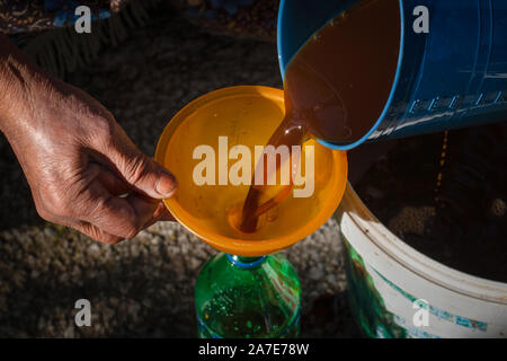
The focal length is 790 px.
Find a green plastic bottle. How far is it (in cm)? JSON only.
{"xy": [248, 298], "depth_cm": 67.7}
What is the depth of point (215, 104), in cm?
60.7
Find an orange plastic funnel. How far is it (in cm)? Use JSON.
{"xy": [219, 187], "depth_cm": 64.6}
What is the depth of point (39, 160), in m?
0.57
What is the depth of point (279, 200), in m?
0.62
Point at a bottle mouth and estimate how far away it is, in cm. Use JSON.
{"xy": [246, 261], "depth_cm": 61.6}
